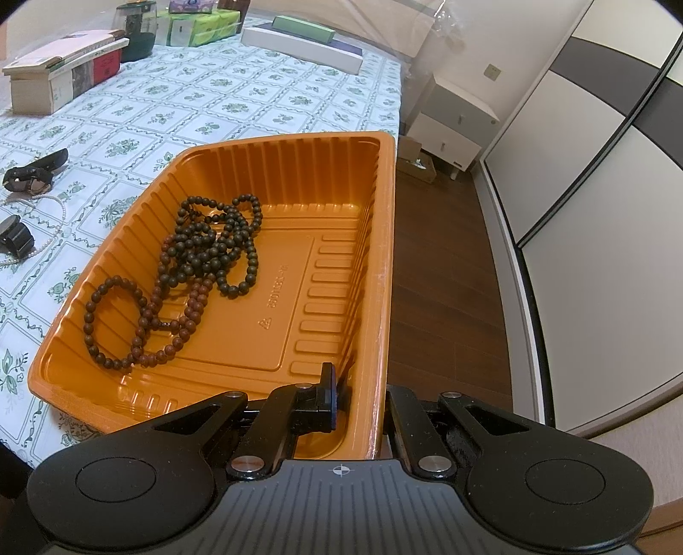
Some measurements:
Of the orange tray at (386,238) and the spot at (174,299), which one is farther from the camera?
The spot at (174,299)
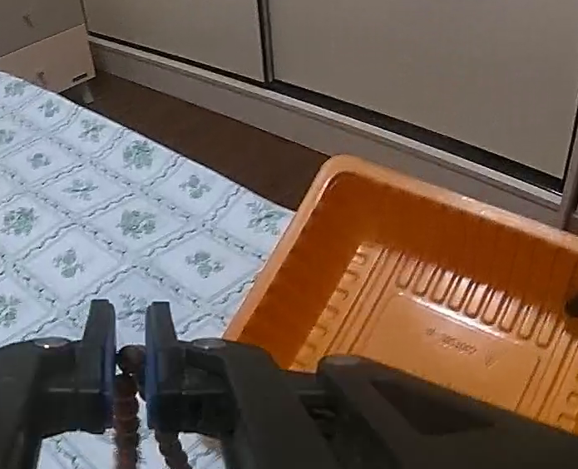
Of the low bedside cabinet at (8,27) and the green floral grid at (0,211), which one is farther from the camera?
The low bedside cabinet
